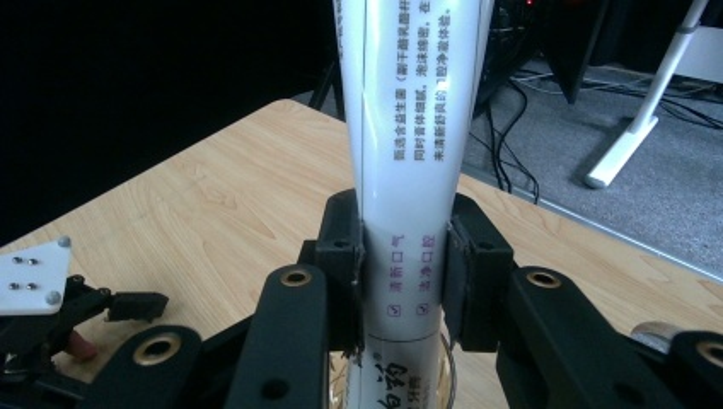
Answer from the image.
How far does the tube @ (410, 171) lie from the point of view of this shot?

80 mm

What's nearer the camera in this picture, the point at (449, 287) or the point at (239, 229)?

The point at (449, 287)

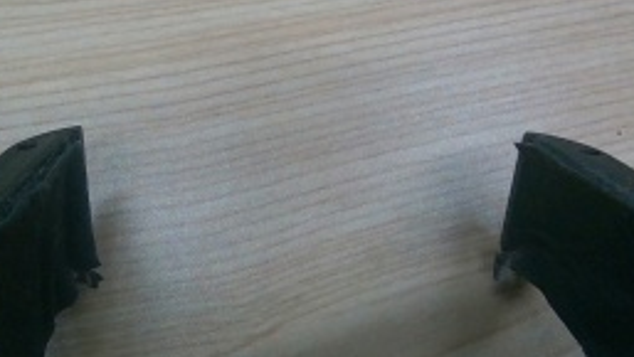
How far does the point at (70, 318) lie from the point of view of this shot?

95 mm

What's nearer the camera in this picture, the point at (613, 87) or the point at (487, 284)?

The point at (487, 284)

